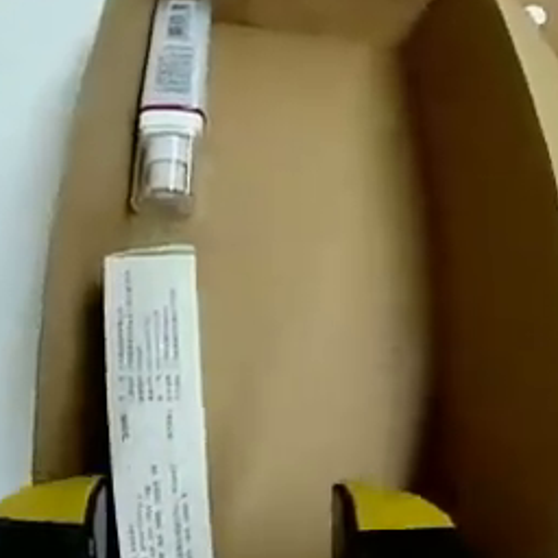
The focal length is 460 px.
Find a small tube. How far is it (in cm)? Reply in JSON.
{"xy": [173, 118], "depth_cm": 18.8}
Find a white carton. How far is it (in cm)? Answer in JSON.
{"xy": [147, 286], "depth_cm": 13.3}
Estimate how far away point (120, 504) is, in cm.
11.4
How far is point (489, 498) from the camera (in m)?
0.142
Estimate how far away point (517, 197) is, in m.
0.147
